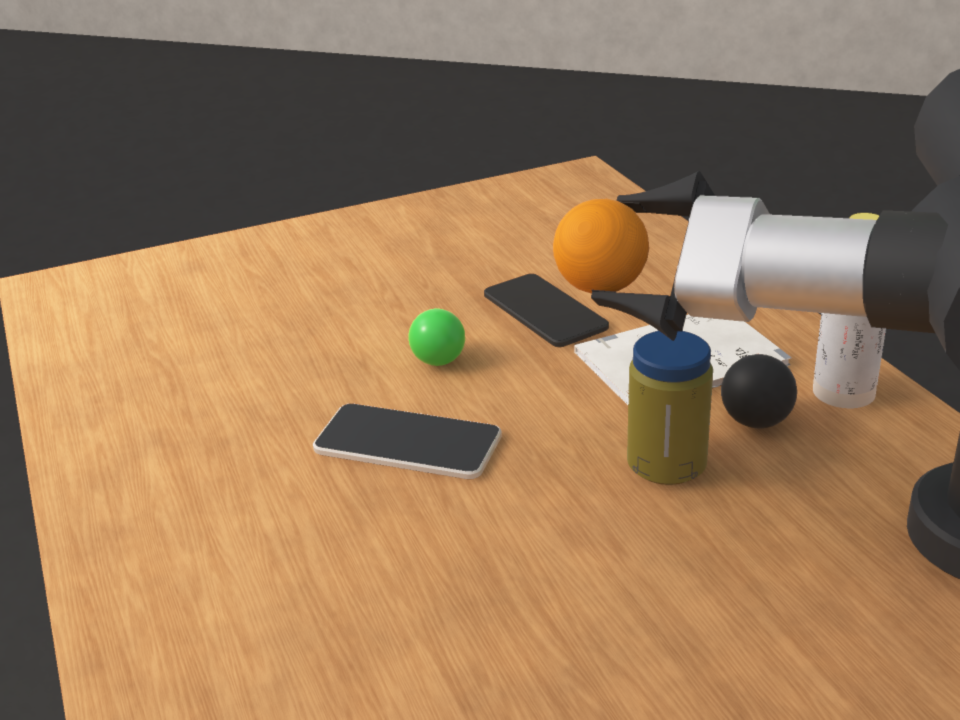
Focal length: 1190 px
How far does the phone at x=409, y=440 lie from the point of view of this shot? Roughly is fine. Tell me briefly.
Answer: About 1069 mm.
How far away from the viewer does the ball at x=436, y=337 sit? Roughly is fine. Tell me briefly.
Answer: Approximately 1156 mm.
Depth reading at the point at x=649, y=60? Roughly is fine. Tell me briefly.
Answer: Somewhere near 4018 mm.
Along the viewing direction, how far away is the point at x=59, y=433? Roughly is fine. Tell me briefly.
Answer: 1118 mm or so.
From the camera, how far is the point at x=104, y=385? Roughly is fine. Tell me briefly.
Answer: 1188 mm.
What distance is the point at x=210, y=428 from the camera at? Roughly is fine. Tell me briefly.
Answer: That's 1114 mm.
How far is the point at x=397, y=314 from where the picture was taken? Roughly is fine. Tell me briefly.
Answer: It's 1286 mm away.
